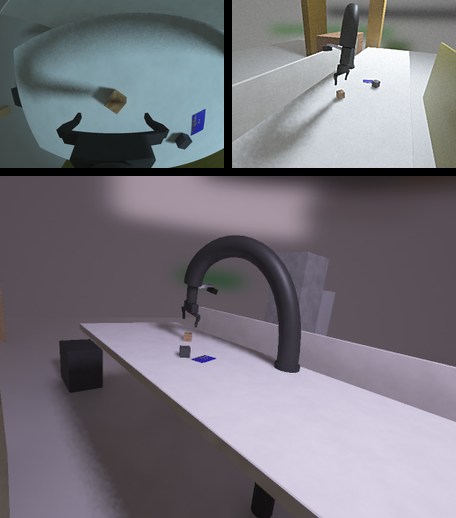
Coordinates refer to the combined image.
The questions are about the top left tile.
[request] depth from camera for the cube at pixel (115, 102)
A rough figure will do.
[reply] 20 centimeters.
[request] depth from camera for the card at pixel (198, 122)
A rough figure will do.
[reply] 21 centimeters.
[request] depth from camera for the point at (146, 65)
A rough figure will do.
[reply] 20 centimeters.
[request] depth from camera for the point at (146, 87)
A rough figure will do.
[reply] 22 centimeters.
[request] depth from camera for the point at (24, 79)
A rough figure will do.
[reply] 28 centimeters.
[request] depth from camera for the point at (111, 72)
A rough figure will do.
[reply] 22 centimeters.
